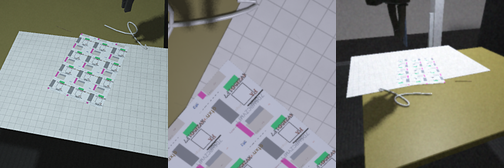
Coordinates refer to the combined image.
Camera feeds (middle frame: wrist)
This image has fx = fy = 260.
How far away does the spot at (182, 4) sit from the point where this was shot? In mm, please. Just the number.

281

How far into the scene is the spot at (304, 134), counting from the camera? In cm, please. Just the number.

33.5

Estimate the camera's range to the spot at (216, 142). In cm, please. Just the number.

32.4

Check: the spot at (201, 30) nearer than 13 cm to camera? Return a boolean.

False

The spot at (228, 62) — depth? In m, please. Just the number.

0.301

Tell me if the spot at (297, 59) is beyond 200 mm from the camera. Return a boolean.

True

